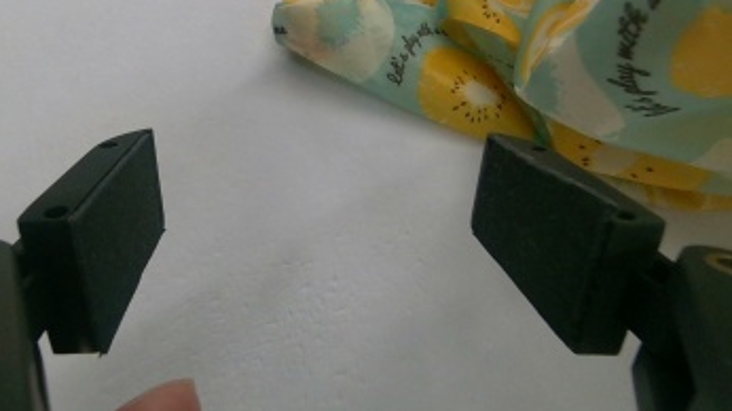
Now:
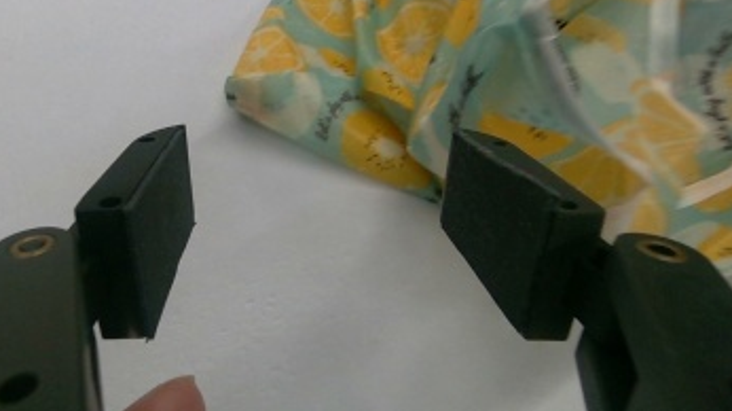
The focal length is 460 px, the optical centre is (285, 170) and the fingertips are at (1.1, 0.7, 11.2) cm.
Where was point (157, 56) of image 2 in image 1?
out of view
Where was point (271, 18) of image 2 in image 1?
out of view
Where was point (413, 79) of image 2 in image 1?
[513, 5]
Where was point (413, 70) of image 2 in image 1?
out of view
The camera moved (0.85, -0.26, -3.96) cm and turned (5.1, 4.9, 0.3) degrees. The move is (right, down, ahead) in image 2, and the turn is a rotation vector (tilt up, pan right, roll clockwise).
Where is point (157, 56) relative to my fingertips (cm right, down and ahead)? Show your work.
Match in image 1: out of view, so can't triangulate
Estimated depth ≈ 25.2 cm
Right of the camera = (x - centre x) * depth / focal length = (157 - 285) * 25.2 / 460 = -7.0 cm
Down from the camera = (y - centre y) * depth / focal length = (56 - 170) * 25.2 / 460 = -6.2 cm
Offset = (right, down, depth) - fingertips = (-7.0, -6.2, 25.2) - (1.1, 0.7, 11.2) = (-8.1, -6.9, 14.0) cm
Between the fingers? no
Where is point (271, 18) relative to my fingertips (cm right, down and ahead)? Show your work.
Match in image 1: out of view, so can't triangulate
Estimated depth ≈ 24.3 cm
Right of the camera = (x - centre x) * depth / focal length = (271 - 285) * 24.3 / 460 = -0.7 cm
Down from the camera = (y - centre y) * depth / focal length = (18 - 170) * 24.3 / 460 = -8.0 cm
Offset = (right, down, depth) - fingertips = (-0.7, -8.0, 24.3) - (1.1, 0.7, 11.2) = (-1.8, -8.7, 13.1) cm
Between the fingers? no
